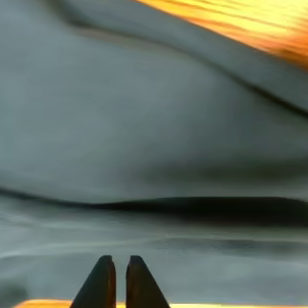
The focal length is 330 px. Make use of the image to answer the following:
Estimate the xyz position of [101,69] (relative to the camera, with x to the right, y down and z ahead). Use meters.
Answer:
(-0.026, -0.042, 0.162)

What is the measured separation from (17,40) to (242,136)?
0.426 feet

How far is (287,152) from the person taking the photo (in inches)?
8.01

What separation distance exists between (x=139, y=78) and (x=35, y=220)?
0.335 ft

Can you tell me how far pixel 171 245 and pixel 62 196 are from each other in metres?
0.083

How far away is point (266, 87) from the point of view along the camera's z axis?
18.7cm

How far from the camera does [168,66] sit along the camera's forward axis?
16.9 centimetres

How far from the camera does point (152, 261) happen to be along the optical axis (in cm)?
23.2

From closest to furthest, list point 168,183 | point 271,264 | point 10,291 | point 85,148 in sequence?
point 85,148
point 168,183
point 10,291
point 271,264

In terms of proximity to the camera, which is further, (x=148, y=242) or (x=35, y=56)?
(x=148, y=242)

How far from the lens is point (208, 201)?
0.209 meters

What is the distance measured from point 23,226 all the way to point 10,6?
0.398 ft

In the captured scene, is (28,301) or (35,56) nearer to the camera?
(35,56)

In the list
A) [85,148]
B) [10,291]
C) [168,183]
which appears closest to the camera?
[85,148]

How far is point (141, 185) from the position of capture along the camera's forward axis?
19.5 centimetres

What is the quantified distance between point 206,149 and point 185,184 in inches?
0.96

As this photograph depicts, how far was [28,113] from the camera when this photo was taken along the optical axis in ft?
0.535

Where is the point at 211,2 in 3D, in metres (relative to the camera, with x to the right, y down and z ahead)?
(0.027, -0.073, 0.161)

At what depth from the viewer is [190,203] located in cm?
20.7

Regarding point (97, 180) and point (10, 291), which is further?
point (10, 291)

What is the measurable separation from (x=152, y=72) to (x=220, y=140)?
0.186 ft

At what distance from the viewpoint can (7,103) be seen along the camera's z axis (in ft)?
0.519

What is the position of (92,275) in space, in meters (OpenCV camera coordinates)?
(-0.015, 0.029, 0.078)
